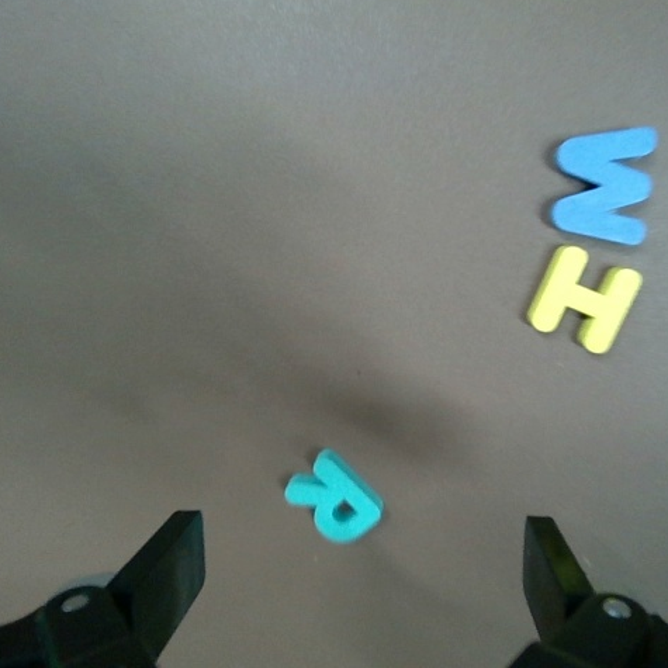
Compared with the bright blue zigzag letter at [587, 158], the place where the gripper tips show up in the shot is lower.
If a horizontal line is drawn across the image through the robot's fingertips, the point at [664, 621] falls below it.
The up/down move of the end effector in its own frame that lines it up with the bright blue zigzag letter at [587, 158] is 12 centimeters up.
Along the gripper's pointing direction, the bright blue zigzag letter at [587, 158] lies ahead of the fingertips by 3 centimeters.
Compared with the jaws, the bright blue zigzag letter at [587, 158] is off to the right.
